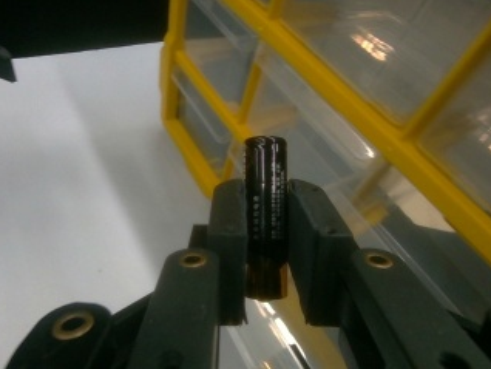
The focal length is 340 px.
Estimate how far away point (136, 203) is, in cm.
36.4
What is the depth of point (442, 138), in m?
0.160
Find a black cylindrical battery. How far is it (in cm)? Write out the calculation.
Pixel: (263, 175)
Edges: (266, 136), (266, 298)
Apparent size = 298 - 136 = 162 px
Actual size: about 4.4 cm
Depth = focal length * actual size / apparent size = 340 * 4.4 / 162 = 9.2 cm
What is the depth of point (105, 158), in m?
0.392
